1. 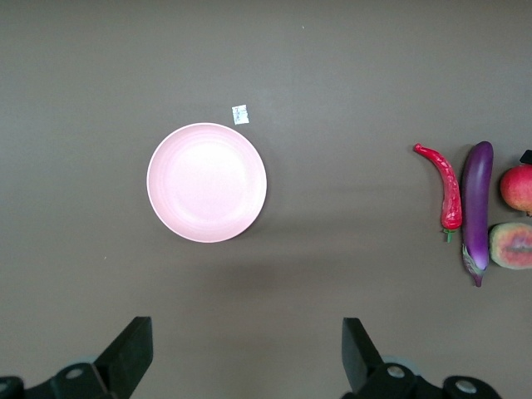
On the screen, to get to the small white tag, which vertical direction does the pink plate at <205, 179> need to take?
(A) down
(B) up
B
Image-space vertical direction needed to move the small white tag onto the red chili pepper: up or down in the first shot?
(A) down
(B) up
A
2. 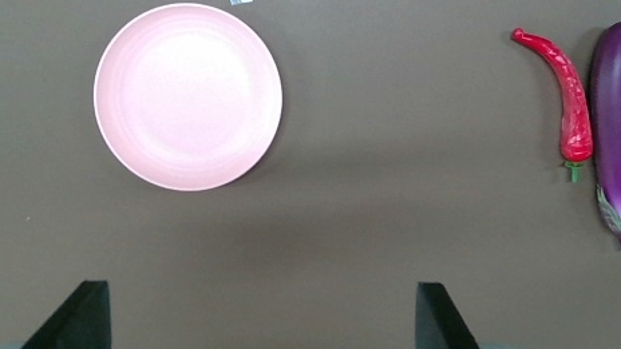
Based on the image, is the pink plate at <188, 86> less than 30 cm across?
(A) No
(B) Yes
B
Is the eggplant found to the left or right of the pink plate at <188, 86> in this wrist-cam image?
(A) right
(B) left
A
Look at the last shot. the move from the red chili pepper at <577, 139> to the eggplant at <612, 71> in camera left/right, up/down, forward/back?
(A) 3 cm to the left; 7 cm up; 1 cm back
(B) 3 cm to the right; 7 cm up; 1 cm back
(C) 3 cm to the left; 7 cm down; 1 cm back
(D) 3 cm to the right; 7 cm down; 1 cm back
B
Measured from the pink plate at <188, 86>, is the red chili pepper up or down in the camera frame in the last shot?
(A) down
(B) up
A
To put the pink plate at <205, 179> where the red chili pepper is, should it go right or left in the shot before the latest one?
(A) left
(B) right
B
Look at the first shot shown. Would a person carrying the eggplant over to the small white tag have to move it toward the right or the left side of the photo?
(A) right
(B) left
B
